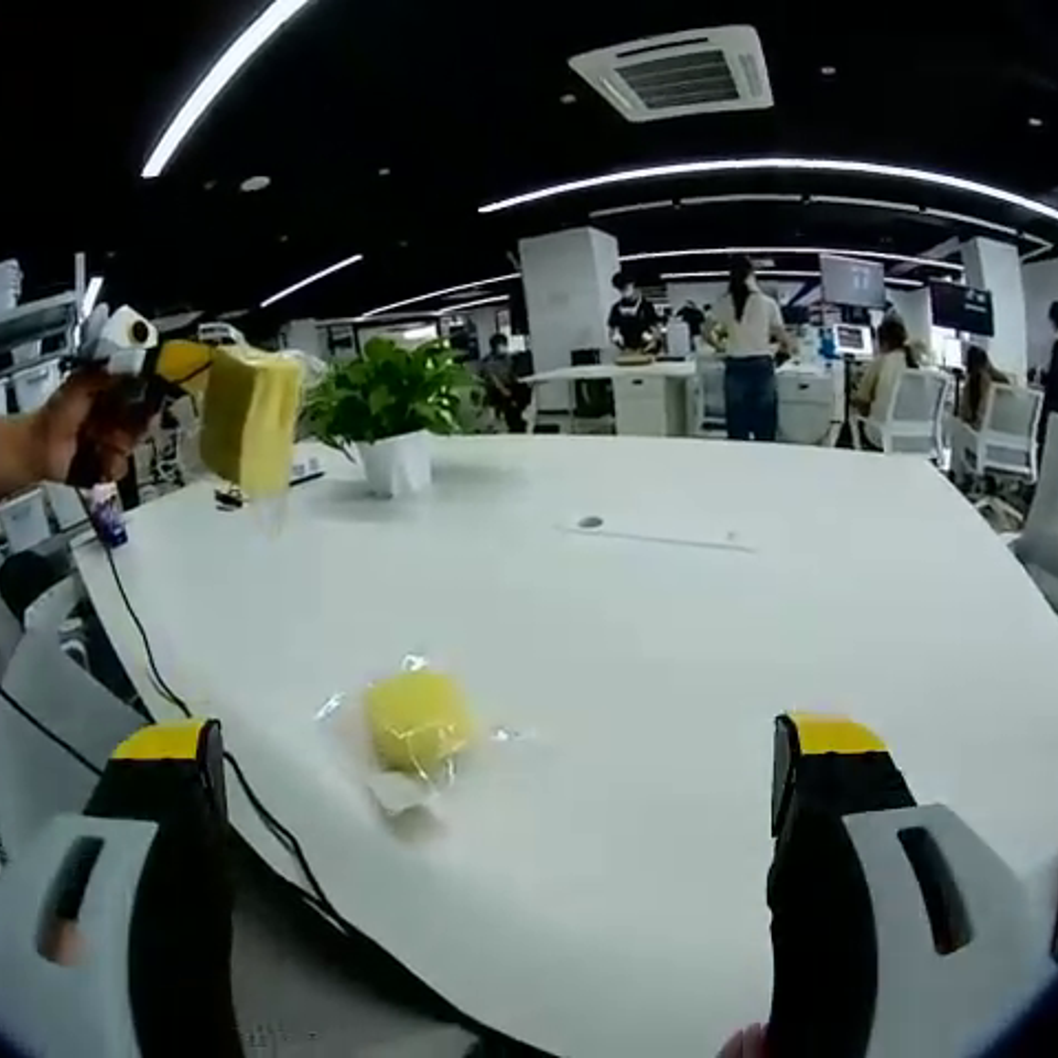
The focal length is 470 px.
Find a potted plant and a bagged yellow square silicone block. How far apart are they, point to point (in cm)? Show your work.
Potted plant: pixel (380, 402), depth ~ 79.8 cm
Bagged yellow square silicone block: pixel (254, 386), depth ~ 25.2 cm
Gap in the image plane ~ 14.6 cm
Depth gap = 79.8 - 25.2 = 54.6 cm
Distance = sqrt(gap in the image plane**2 + depth gap**2) = sqrt(14.6**2 + 54.6**2) = 56.5 cm
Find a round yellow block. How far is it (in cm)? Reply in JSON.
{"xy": [419, 721], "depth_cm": 30.1}
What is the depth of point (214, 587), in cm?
64.6
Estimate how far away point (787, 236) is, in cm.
422.0
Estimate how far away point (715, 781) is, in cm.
25.0
